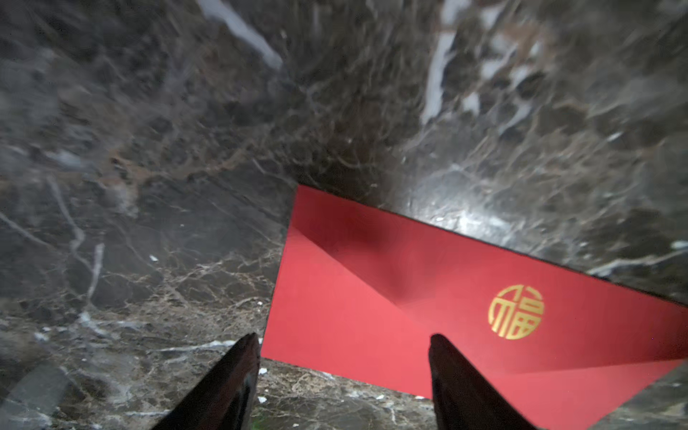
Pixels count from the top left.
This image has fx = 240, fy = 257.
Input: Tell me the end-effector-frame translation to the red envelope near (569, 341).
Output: Right: 4.5 inches / down: 0.8 inches / forward: 0.6 inches
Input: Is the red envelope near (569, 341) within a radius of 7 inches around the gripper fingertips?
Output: Yes
